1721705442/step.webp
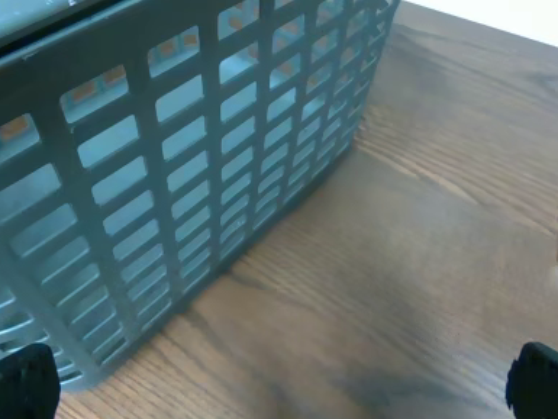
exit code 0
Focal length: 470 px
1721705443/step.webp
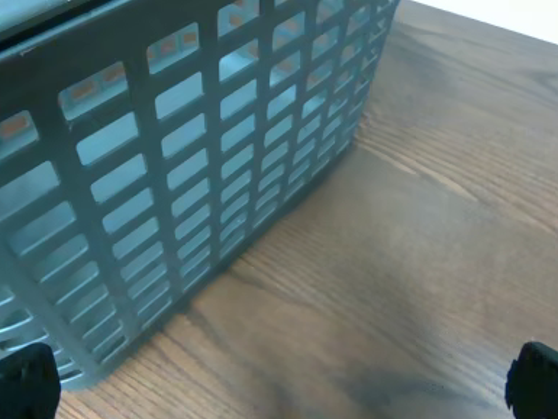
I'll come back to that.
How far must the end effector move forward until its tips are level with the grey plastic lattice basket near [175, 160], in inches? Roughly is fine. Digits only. 5
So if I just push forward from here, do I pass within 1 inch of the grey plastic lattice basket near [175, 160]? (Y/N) N.
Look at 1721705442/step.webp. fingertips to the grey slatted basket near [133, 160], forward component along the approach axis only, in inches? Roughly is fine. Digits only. 5
